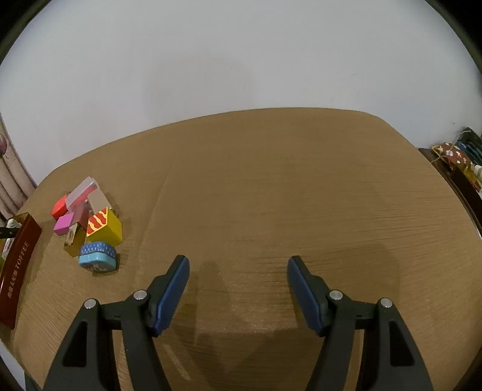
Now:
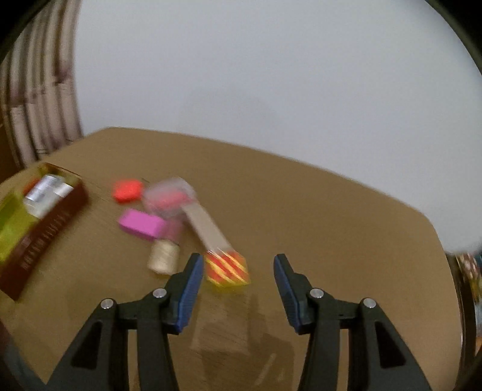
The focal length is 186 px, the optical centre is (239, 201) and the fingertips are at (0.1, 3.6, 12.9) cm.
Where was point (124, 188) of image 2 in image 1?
[57, 205]
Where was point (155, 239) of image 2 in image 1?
[69, 228]
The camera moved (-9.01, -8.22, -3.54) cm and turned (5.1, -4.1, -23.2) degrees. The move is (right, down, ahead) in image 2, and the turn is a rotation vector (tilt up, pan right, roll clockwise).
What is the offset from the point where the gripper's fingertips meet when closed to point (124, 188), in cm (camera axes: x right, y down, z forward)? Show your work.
Match in image 1: (57, 205)
Lens distortion: too large to triangulate
Depth ≈ 27.8 cm
Right of the camera ≈ -19.9 cm
Down from the camera ≈ -2.3 cm
From the fingertips = (right, down, depth) - fingertips = (-19.9, -2.3, 27.8) - (0.1, 3.6, 12.9) = (-20.0, -5.9, 14.9) cm
Between the fingers? no
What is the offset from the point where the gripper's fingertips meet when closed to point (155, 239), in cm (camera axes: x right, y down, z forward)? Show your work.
Match in image 1: (69, 228)
Lens distortion: too large to triangulate
Depth ≈ 21.6 cm
Right of the camera ≈ -10.6 cm
Down from the camera ≈ 4.9 cm
From the fingertips = (right, down, depth) - fingertips = (-10.6, 4.9, 21.6) - (0.1, 3.6, 12.9) = (-10.7, 1.3, 8.7) cm
Between the fingers? no
